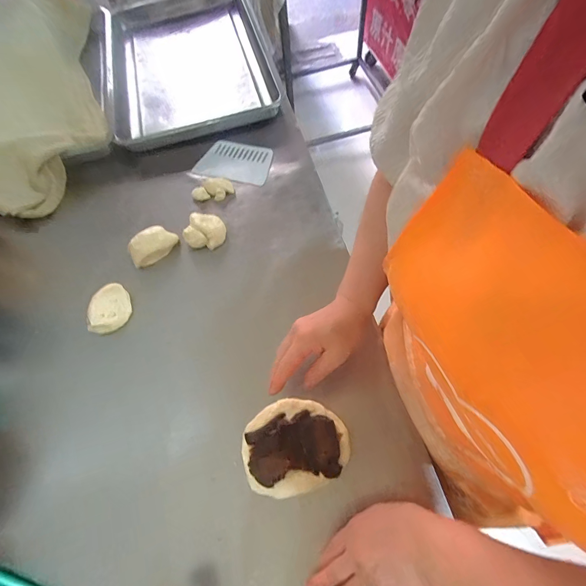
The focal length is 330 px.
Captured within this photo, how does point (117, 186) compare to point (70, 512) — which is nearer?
point (70, 512)

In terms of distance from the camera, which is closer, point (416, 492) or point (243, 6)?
point (416, 492)

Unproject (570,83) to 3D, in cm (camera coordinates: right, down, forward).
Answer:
(13.3, -10.1, 16.0)

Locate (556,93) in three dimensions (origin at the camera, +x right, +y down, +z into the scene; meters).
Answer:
(0.131, -0.099, 0.164)

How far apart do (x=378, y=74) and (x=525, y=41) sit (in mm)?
1905

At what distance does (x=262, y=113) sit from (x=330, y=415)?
623 millimetres

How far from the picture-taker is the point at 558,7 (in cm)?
16.0

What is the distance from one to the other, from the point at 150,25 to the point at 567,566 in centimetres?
123.7

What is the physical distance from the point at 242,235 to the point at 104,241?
0.987 ft

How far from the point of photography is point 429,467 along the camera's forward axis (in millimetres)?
444

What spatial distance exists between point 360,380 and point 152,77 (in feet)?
2.840

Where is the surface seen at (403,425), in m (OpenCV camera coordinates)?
(0.165, 0.199, 0.497)

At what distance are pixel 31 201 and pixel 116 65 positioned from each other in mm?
435

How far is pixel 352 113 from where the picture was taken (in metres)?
1.720

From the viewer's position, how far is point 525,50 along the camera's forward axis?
174 mm

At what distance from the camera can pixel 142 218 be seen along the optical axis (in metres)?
0.680

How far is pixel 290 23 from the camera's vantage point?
1527 millimetres

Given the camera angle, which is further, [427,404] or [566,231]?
[427,404]

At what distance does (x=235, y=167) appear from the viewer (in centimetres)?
70.9

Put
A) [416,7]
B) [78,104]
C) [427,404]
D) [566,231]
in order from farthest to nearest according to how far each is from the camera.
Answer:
[416,7] > [78,104] > [427,404] > [566,231]

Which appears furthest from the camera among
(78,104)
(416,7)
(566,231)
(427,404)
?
(416,7)

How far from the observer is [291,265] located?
62.8cm

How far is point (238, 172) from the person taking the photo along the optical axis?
701 millimetres
